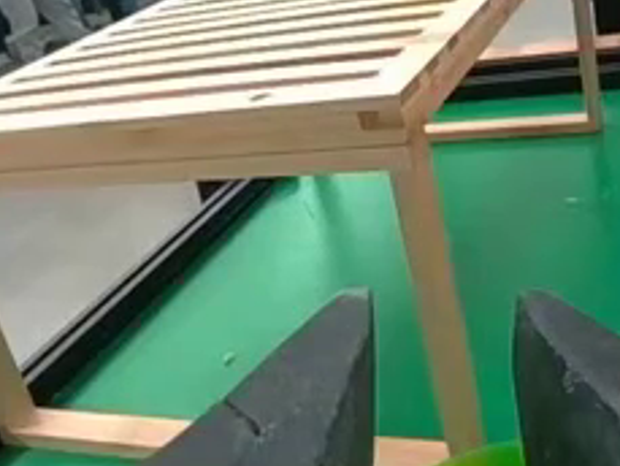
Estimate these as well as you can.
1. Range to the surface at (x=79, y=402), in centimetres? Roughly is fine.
I'd say 49 centimetres.
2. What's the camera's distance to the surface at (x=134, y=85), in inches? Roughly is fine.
Approximately 15 inches.
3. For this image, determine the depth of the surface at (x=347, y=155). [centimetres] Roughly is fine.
Roughly 30 centimetres.
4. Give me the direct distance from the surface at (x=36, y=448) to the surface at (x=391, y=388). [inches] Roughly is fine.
Around 7 inches, point to point.
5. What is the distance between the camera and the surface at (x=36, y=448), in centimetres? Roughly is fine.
Roughly 46 centimetres.
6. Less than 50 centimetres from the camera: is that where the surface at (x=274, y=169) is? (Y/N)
Y
